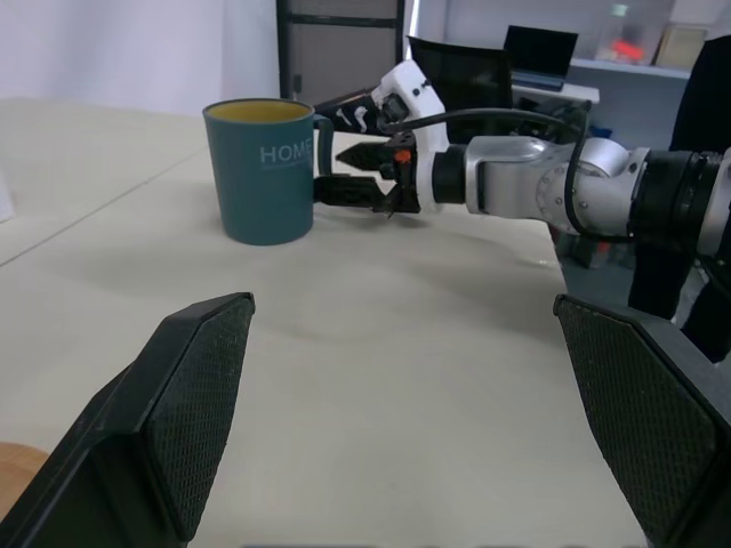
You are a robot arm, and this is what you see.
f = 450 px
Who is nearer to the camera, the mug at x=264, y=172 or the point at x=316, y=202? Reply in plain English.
That would be the mug at x=264, y=172.
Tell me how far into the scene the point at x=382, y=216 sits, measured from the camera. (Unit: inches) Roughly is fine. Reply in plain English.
The camera is 16 in from the point at x=382, y=216.
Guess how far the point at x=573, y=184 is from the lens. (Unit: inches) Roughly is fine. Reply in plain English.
That's 12 in.
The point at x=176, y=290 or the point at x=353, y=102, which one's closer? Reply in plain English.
The point at x=176, y=290 is nearer.
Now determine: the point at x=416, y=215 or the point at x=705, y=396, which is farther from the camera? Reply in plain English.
The more distant is the point at x=416, y=215.
